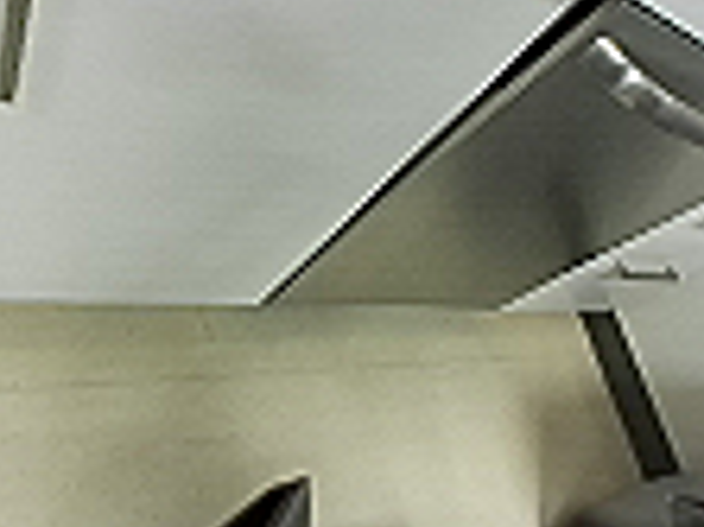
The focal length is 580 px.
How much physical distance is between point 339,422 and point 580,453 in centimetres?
72.2

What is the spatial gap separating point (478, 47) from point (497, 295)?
0.81 metres

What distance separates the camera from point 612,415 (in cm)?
160.3

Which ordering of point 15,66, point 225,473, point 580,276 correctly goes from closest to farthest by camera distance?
point 15,66 < point 225,473 < point 580,276

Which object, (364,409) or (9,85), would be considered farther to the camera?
(364,409)

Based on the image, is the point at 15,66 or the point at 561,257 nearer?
the point at 15,66

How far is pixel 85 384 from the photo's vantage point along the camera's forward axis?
3.048 feet

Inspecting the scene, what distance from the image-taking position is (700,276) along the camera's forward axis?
1446 mm

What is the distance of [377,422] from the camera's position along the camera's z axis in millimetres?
1174

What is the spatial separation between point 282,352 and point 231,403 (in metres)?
0.14

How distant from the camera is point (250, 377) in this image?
1072 mm

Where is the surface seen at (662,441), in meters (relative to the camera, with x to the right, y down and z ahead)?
(0.845, 0.484, 1.511)

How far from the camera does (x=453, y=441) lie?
4.120 feet

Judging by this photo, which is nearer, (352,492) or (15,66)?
(15,66)

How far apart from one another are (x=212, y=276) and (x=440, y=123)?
441mm

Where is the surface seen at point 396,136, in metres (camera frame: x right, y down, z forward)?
(0.051, -0.143, 0.648)

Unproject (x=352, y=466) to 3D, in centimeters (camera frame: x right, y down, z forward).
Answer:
(0.2, 38.7, 110.1)

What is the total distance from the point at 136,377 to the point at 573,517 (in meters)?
1.04

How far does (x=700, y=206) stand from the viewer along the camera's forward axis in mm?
1003

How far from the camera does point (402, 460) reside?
116.7 centimetres

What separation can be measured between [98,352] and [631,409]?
1379mm

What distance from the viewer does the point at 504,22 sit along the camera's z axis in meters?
0.52

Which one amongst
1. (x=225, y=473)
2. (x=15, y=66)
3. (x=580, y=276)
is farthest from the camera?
(x=580, y=276)
